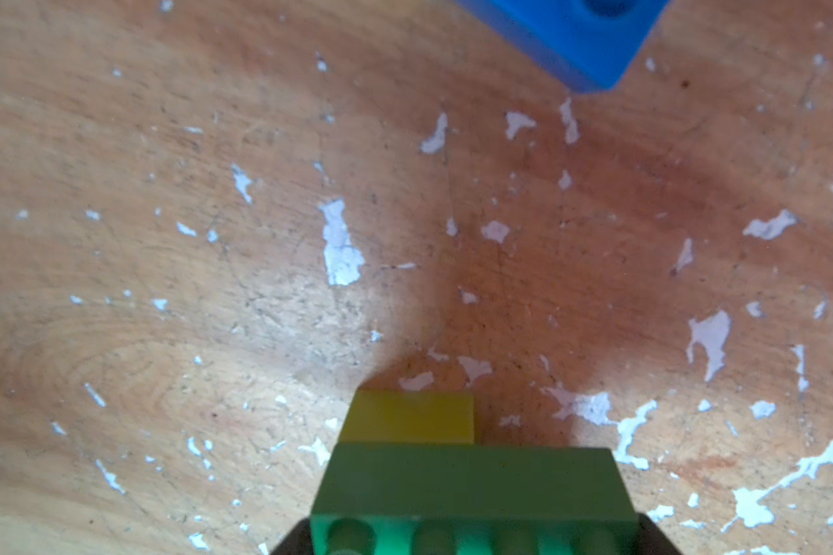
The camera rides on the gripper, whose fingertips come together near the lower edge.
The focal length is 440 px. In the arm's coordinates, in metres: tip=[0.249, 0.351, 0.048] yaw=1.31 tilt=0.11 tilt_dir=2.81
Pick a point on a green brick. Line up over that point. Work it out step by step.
Green brick: pixel (446, 502)
Where the gripper would land: (479, 541)
Offset right in the picture ≈ -0.007 m
Offset up in the picture ≈ 0.015 m
Picture right, in the arm's axes = (cos(yaw), sin(yaw)) = (cos(1.31), sin(1.31)) = (0.258, 0.966)
Picture up, in the arm's axes = (-sin(yaw), cos(yaw)) = (-0.966, 0.258)
Move = offset right * picture right + offset up * picture up = -0.007 * (0.258, 0.966) + 0.015 * (-0.966, 0.258) = (-0.016, -0.003) m
Target = tip + move = (0.249, 0.351) + (-0.016, -0.003) = (0.233, 0.348) m
Distance to move = sqrt((-0.016)^2 + (-0.003)^2) = 0.016 m
Already lined up (within 0.02 m)? 0.016 < 0.02, so yes
